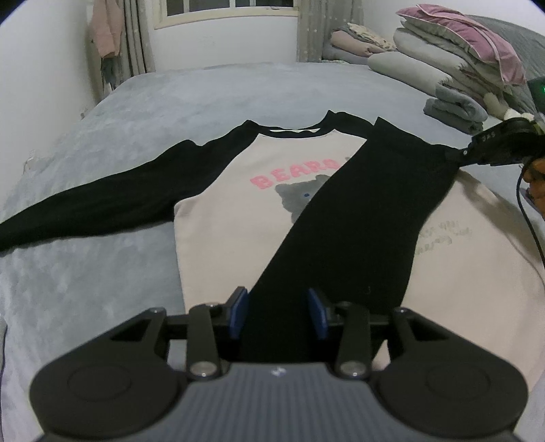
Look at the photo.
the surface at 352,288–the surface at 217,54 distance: 2.534 m
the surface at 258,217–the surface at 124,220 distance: 0.131 m
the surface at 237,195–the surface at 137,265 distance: 0.116 m
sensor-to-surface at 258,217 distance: 0.220 m
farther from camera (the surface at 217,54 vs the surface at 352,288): The surface at 217,54
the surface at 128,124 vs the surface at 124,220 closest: The surface at 124,220
